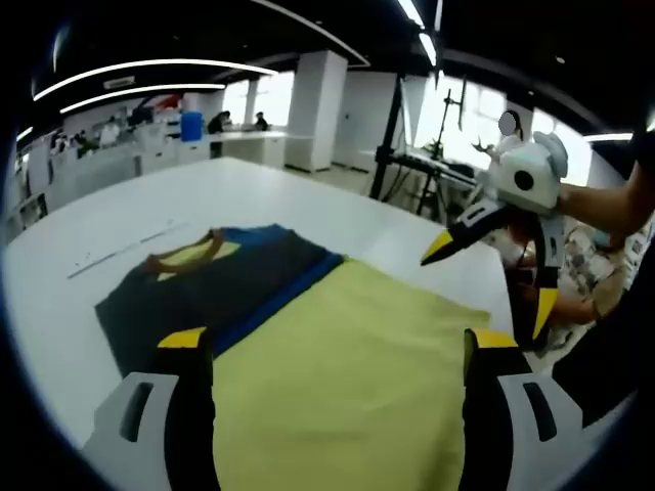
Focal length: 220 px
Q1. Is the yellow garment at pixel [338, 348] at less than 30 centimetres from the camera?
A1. Yes.

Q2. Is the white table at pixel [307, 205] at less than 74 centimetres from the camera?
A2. Yes.

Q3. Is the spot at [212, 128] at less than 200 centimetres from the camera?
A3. No.

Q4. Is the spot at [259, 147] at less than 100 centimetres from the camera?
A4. No.

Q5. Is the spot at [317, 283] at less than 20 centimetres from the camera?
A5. No.

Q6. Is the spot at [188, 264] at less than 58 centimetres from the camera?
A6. Yes.

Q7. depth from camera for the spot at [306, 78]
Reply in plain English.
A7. Approximately 352.4 centimetres.

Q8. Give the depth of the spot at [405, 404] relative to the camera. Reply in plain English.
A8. That's 14.6 centimetres.

